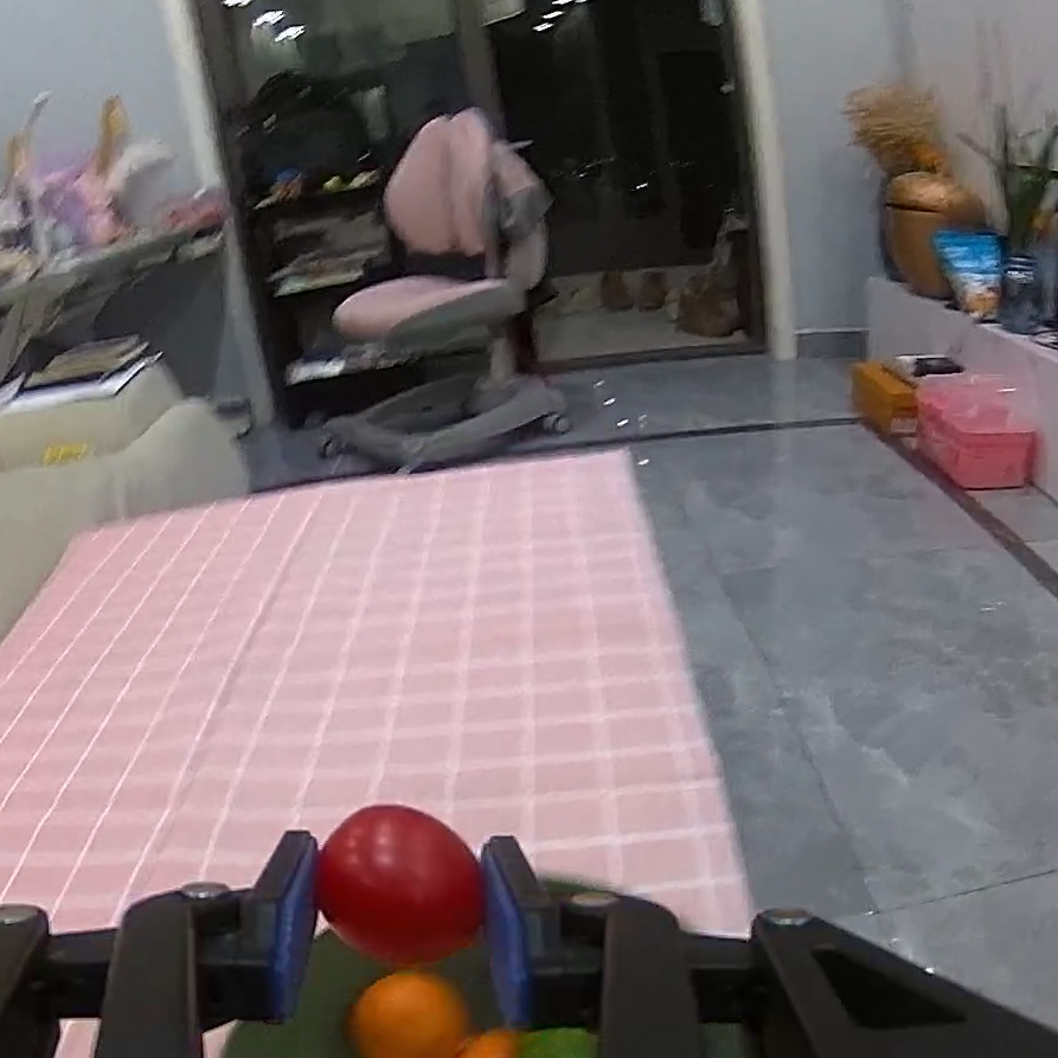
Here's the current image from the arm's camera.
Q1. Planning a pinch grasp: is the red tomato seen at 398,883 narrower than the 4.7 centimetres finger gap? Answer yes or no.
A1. yes

